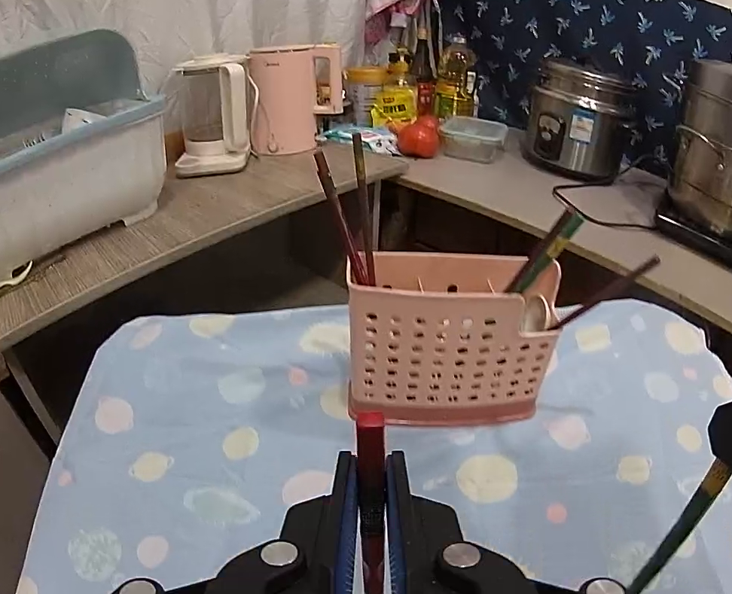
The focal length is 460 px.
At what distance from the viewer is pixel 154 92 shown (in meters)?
0.821

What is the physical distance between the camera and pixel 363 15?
1.122 meters

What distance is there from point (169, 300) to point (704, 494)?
43.98 inches

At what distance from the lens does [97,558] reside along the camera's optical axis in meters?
0.291

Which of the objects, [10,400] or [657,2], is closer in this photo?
[10,400]

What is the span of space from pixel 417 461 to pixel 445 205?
72.7 centimetres

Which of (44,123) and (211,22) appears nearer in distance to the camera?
(44,123)

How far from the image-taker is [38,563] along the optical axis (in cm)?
27.4

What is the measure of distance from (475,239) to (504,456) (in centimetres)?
67.3

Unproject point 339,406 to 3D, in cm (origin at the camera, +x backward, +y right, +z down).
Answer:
(-43.9, -2.6, 10.6)

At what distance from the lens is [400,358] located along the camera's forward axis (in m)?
0.383

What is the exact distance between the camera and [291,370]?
46.6 cm

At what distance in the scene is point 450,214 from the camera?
1006 mm

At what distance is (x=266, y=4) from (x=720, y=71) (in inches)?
38.14

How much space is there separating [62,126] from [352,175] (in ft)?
1.764

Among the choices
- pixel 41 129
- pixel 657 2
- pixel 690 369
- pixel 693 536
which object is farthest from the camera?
pixel 657 2

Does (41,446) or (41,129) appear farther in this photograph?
(41,129)

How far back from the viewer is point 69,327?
0.647 metres

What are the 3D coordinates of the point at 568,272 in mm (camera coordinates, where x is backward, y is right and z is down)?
(-800, 372, -50)

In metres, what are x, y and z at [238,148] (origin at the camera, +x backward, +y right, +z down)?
(-0.837, -0.243, -0.288)

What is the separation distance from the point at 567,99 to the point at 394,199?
1.495ft

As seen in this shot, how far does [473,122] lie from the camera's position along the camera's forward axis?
1.075m

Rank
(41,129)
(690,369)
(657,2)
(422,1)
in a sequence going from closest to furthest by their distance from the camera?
(690,369), (41,129), (657,2), (422,1)
